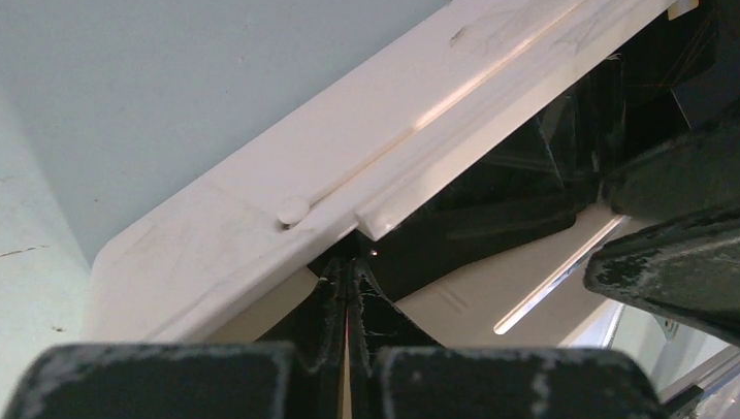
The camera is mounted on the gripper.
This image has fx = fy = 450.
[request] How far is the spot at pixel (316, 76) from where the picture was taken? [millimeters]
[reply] It's roughly 128 mm from the lens.
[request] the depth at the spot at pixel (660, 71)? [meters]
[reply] Approximately 0.15 m.
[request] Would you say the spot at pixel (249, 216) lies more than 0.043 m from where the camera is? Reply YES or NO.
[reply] YES
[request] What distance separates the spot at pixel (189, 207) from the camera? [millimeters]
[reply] The spot at pixel (189, 207) sits about 111 mm away.
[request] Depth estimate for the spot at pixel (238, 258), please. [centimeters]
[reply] The depth is 9 cm.
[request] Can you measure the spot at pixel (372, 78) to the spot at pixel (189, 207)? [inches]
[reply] My estimate is 2 in.
